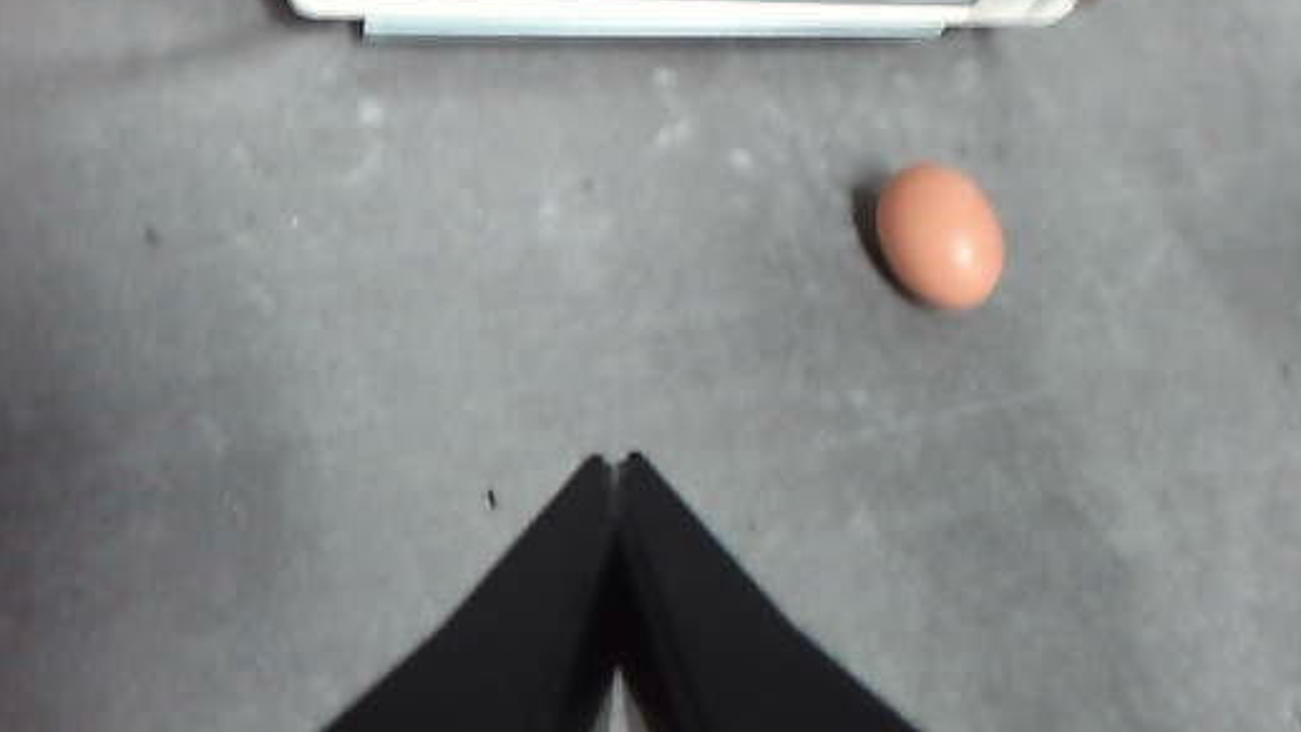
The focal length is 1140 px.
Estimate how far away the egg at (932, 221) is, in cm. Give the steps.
Real size ≈ 5.9 cm
Edge pixels: (906, 168), (975, 306)
Size in the image = √((975 - 906)² + (306 - 168)²) = 154 px
Depth = focal length · real size / size in the image = 1140 · 5.9 / 154 = 43.7 cm
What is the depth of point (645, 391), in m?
0.375
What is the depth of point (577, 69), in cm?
43.6
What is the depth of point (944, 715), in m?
0.361
